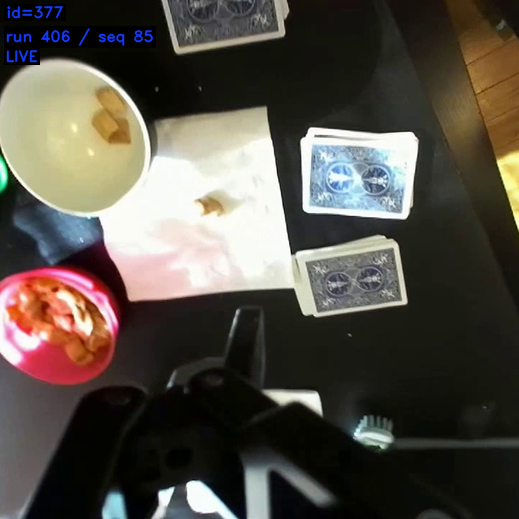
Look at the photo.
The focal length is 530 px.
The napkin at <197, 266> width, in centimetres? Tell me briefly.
Around 16.5 cm across.
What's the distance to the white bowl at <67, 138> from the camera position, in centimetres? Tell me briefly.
The camera is 43.7 cm from the white bowl at <67, 138>.
